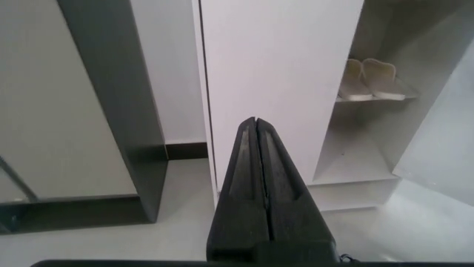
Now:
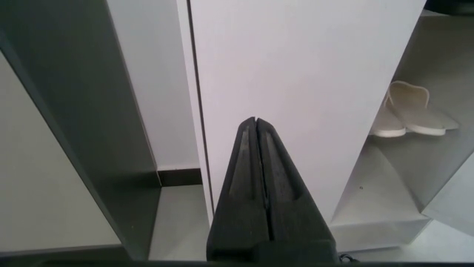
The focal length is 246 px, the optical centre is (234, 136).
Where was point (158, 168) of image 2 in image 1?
[165, 142]
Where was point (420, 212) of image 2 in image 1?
[391, 172]
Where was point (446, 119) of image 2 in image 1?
[408, 90]
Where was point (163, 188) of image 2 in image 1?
[170, 161]
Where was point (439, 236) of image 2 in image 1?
[412, 199]
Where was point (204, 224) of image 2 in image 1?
[206, 189]
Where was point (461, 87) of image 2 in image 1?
[419, 62]
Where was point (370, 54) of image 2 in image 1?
[332, 25]
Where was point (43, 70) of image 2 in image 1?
[89, 35]
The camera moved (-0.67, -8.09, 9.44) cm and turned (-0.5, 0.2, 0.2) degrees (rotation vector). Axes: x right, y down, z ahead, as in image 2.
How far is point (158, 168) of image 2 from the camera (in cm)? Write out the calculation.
Same point in image 1: (165, 142)
Lens distortion: small
Without the rotation = (165, 142) rotated by (0.5, -0.2, -0.2) degrees = (164, 140)
Shift in y = 140 - 168 = -28 px
Pixels from centre = 140 - 136 = 4 px
Depth = (focal length × move down - pixels from centre × move ahead) / shift = (246 × (-8.09) - 4 × 9.44) / (-28) = (-1990.14 - 37.76) / (-28) = -2027.9 / (-28) = 72.4 cm
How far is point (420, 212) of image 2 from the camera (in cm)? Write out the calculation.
Same point in image 1: (391, 172)
Lens distortion: small
Without the rotation = (391, 172) rotated by (0.5, -0.2, -0.2) degrees = (390, 169)
Shift in y = 169 - 212 = -43 px
Pixels from centre = 169 - 136 = 33 px
Depth = (focal length × move down - pixels from centre × move ahead) / shift = (246 × (-8.09) - 33 × 9.44) / (-43) = (-1990.14 - 311.52) / (-43) = -2301.66 / (-43) = 53.5 cm
